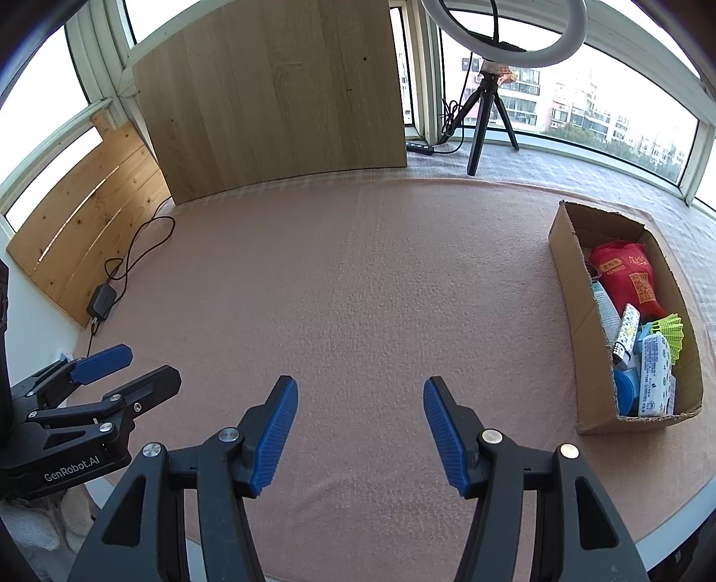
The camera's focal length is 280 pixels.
Estimate the distance from the camera to the spot at column 184, row 308.
(A) 17.8 cm
(B) 33.8 cm
Answer:
B
Give me the direct distance from the cardboard box seen at column 577, row 323 to the spot at column 172, row 229.
(A) 11.9 cm
(B) 69.3 cm
(C) 21.4 cm
(D) 38.5 cm
Answer:
B
how far away is the spot at column 547, row 185 from the table seen at column 358, row 278
(A) 4.3 cm
(B) 8.9 cm
(C) 39.3 cm
(D) 18.7 cm
Answer:
C
Could you work out the distance between the spot at column 253, row 212 and the spot at column 451, row 88?
(A) 16.9 cm
(B) 46.0 cm
(C) 27.8 cm
Answer:
B
Does the cardboard box seen at column 577, row 323 or the table seen at column 358, row 278 sit farther from the camera?
(A) the cardboard box
(B) the table
Answer:
B
If I'm looking through this camera, how far away is the spot at column 314, row 517?
(A) 4.0 cm
(B) 18.2 cm
(C) 8.6 cm
Answer:
B
Could you figure out which of the spot at column 467, row 341 and the spot at column 253, row 212 is farther away?
(A) the spot at column 467, row 341
(B) the spot at column 253, row 212
Answer:
B
How far away from the viewer does the spot at column 547, row 185 sit?
(A) 59.1 cm
(B) 93.4 cm
(C) 37.5 cm
Answer:
C
